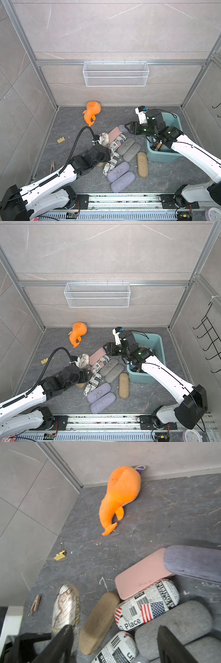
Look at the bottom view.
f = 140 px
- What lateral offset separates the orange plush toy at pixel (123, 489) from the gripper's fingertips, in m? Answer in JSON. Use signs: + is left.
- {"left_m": -0.017}
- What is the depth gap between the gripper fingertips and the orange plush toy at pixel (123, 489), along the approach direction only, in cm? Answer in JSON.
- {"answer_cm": 42.4}
